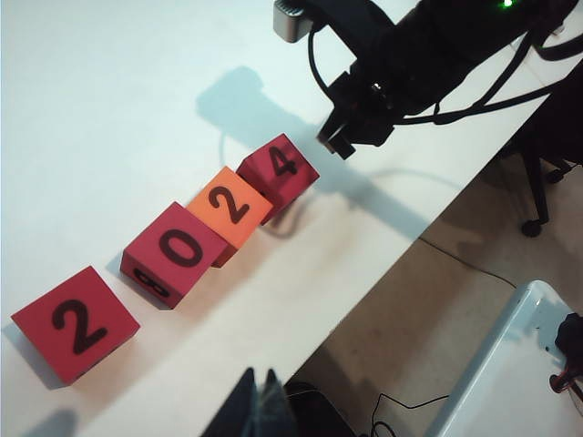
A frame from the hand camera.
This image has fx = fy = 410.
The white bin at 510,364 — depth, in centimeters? 43.9 cm.
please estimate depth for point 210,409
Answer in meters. 0.308 m.
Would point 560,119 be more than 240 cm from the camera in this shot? No.
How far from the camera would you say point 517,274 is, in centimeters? 161.1 cm.
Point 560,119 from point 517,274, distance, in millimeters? 591 mm.
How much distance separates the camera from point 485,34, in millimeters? 242 mm.
